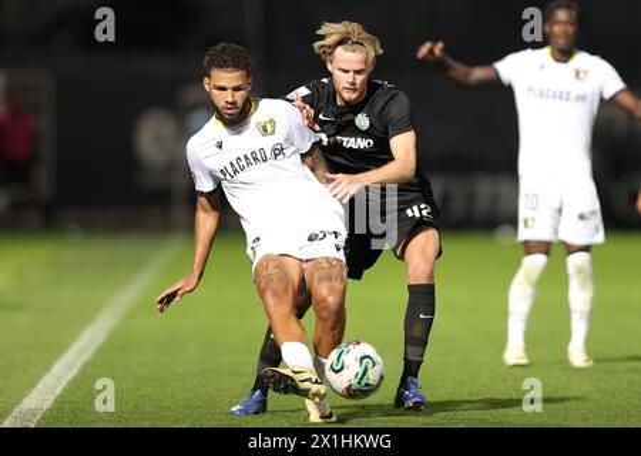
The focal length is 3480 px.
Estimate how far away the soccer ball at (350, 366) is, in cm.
1664.1
